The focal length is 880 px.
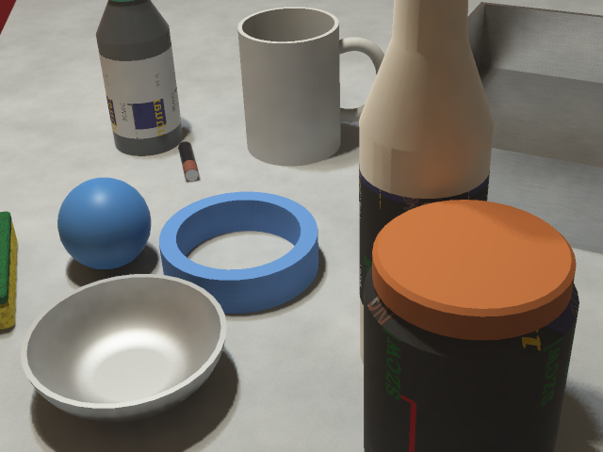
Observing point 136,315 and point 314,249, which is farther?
point 314,249

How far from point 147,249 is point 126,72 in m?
0.145

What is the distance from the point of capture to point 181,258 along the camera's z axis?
51.6cm

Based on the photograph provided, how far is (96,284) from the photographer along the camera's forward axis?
485mm

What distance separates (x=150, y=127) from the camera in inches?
26.02

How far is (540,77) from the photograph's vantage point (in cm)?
75.5

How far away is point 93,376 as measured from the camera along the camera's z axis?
0.463m

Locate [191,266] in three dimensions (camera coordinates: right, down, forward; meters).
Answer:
(-0.063, 0.024, 0.508)

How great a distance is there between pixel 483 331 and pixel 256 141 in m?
0.360

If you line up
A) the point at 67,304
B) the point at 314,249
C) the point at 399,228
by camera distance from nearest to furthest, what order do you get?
the point at 399,228
the point at 67,304
the point at 314,249

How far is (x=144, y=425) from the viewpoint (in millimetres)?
438

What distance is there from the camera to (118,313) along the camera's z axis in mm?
491

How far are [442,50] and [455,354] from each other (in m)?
0.126

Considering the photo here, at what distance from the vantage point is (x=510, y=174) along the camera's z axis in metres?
0.545

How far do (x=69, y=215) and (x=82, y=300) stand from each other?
63 millimetres

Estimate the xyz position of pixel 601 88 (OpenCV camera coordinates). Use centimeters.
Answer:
(24.7, -11.3, 73.3)

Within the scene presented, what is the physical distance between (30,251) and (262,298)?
0.168 m

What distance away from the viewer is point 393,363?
346 mm

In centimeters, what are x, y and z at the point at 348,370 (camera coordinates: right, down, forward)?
(2.5, 7.6, 46.6)

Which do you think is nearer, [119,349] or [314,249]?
[119,349]

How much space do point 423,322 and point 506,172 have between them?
24.1 cm

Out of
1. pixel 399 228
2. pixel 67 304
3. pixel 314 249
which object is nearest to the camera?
pixel 399 228
